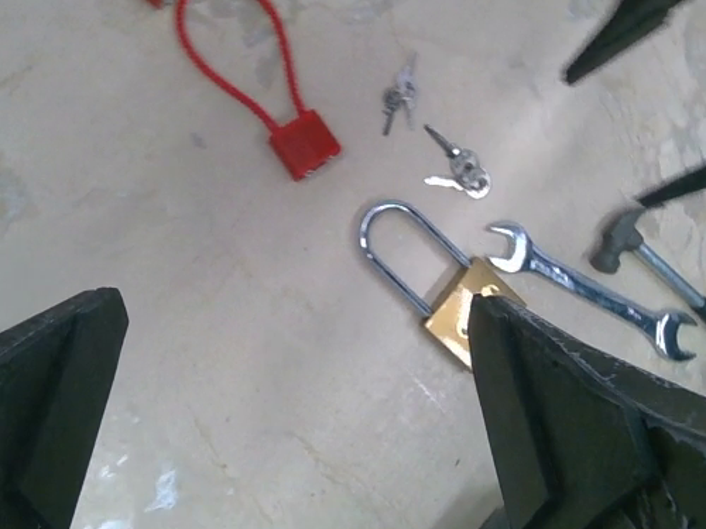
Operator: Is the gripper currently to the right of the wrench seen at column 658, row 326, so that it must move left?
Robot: no
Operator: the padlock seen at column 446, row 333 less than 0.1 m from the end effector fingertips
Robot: no
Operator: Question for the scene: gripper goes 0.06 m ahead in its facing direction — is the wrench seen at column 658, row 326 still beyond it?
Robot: yes
